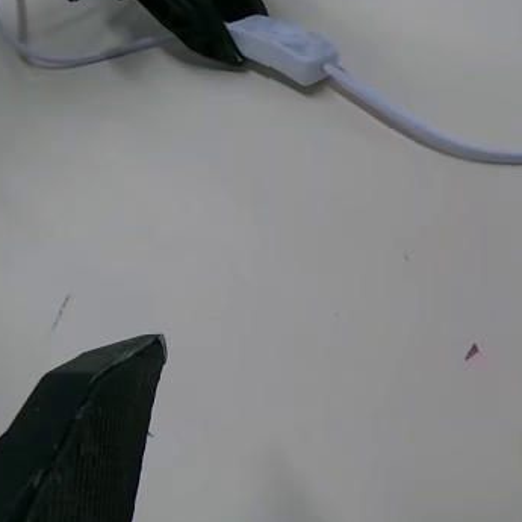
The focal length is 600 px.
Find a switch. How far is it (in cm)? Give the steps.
Pixel: (283, 44)
Edge pixels: (271, 69), (293, 24)
Size in the image = √((293 - 271)² + (69 - 24)²) = 50 px
True size ≈ 2.6 cm
Distance = focal length · true size / size in the image = 600 · 2.6 / 50 = 31.2 cm
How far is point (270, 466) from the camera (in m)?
0.181
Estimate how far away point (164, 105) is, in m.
0.296
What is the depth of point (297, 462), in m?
0.182
